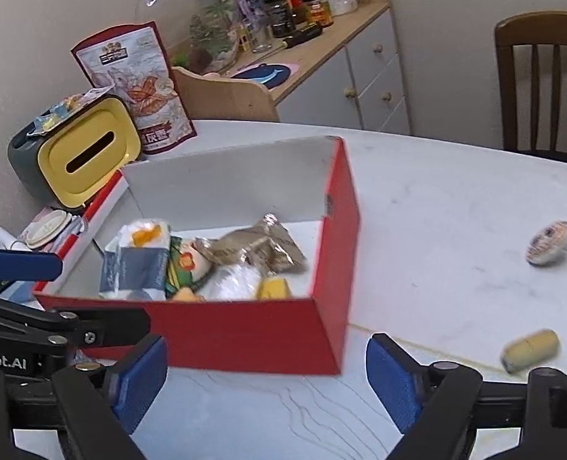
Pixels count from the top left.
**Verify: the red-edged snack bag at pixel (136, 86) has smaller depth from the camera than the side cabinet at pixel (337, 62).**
yes

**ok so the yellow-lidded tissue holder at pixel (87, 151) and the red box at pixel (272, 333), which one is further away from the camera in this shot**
The more distant is the yellow-lidded tissue holder.

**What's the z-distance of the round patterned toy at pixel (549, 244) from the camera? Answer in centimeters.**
Approximately 38.6 centimeters.

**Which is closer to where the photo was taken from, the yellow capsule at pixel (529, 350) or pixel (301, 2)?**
I'd say the yellow capsule at pixel (529, 350).

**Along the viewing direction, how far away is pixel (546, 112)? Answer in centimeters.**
About 99.5 centimeters.

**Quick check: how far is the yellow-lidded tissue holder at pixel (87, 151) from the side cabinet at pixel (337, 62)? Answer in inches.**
Looks like 21.8 inches.

